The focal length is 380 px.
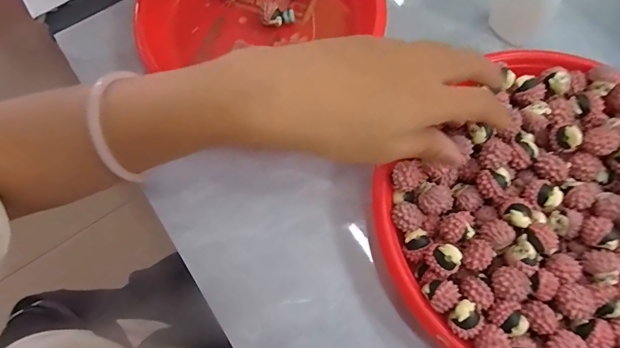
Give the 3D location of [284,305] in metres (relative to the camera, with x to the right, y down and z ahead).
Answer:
(-0.017, 0.089, 0.254)

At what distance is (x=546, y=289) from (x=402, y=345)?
94mm

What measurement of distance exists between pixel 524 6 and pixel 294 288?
0.275 meters

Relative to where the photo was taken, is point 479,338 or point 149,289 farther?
point 149,289

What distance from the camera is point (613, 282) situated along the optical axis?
0.739 ft

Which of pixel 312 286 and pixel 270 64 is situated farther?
pixel 312 286

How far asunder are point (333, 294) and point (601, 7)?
34.3 cm

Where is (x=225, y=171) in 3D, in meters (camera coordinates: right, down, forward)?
(-0.065, -0.002, 0.293)

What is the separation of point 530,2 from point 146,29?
1.013ft

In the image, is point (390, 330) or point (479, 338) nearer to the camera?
point (479, 338)

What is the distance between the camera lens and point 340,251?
26.5cm

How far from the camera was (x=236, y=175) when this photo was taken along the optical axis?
11.48 inches

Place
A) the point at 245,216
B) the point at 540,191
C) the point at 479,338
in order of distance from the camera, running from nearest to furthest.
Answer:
the point at 479,338, the point at 540,191, the point at 245,216

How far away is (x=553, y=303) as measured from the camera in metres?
0.222

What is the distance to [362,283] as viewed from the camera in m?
0.258

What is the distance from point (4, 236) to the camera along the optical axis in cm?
22.0

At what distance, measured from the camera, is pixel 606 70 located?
0.265 metres

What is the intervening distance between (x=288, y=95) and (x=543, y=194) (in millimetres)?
182

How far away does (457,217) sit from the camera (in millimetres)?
236

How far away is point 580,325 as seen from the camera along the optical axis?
8.54 inches

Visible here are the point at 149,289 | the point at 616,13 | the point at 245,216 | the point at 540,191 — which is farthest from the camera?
the point at 149,289

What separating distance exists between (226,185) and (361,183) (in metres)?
0.102

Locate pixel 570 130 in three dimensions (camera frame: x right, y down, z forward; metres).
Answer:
(0.176, -0.029, 0.249)
